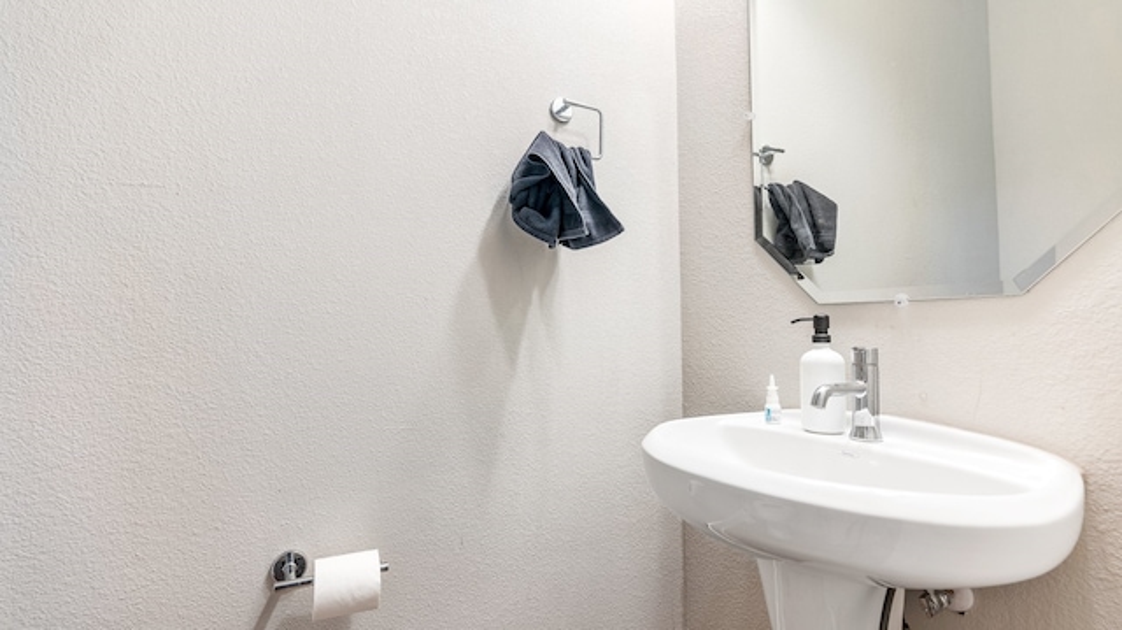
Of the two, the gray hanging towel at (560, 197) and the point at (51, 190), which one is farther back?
The gray hanging towel at (560, 197)
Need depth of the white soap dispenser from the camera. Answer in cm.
~104.2 centimeters
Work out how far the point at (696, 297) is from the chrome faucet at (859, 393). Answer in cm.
~43.7 centimeters
